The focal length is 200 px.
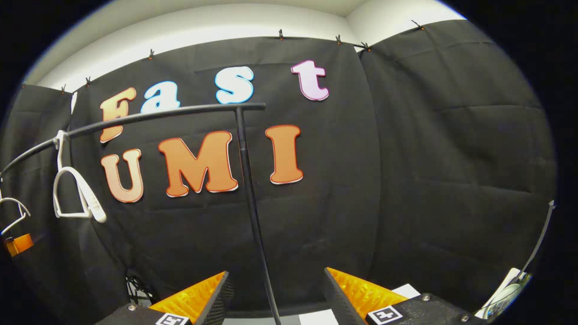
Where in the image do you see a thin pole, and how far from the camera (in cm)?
(254, 217), 41.9 cm

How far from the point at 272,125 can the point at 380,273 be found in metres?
1.426

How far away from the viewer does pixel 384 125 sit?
46.20 inches

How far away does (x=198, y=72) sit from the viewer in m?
0.932

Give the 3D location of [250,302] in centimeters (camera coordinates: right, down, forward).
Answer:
(-24.3, 108.0, 94.4)

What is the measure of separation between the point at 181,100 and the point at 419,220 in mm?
1714

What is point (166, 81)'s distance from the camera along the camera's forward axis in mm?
884

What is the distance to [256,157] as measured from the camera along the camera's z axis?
0.961 m

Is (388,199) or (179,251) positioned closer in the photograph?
(179,251)

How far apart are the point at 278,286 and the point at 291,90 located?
4.511 ft

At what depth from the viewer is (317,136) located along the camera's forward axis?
1053 mm

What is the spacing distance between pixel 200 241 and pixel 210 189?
1.145 ft

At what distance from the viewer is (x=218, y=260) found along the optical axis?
0.893m

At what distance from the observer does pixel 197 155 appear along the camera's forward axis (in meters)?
0.891

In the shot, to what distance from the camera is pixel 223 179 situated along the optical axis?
2.994ft

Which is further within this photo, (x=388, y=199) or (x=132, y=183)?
(x=388, y=199)

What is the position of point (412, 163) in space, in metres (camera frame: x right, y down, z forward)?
(0.829, -0.025, 1.070)
